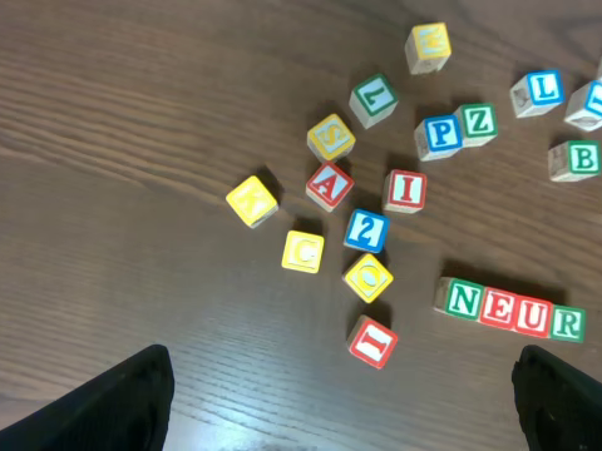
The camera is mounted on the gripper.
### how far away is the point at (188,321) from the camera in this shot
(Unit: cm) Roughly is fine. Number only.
35

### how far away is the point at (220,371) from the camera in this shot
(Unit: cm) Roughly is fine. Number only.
35

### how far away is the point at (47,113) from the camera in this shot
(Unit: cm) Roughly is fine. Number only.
37

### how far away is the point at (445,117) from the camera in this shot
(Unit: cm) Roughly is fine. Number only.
34

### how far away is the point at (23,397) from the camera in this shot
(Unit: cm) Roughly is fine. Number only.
35

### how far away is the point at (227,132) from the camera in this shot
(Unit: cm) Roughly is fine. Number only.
37

